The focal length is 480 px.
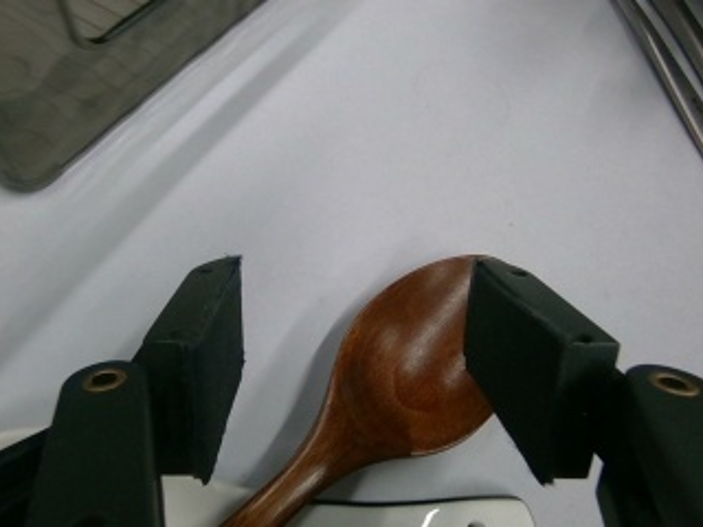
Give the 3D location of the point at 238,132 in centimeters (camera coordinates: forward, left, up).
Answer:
(16.4, 4.0, 4.6)

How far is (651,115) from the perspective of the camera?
211 millimetres

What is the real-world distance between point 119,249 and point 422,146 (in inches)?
4.37

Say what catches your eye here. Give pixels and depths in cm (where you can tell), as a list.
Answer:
- brown wooden spoon (405, 367): 10.8 cm
- white spoon (420, 514)

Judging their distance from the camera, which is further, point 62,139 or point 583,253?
point 583,253

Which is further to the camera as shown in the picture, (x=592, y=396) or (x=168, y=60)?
(x=168, y=60)

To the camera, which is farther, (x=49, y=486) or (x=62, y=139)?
(x=62, y=139)

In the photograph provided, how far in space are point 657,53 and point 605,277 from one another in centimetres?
12.7

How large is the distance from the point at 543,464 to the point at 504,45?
0.644 ft

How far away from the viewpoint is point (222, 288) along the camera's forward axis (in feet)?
0.28

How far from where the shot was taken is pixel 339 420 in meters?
0.10

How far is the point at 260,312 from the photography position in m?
0.14

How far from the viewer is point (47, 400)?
11.2 cm

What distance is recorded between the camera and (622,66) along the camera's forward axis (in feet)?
0.74

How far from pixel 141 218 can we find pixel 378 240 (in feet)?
0.24

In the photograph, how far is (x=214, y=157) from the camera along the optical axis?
157mm

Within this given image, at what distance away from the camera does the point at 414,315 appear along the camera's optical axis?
4.60 inches

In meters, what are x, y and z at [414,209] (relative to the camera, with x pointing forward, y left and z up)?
(0.163, -0.021, 0.018)
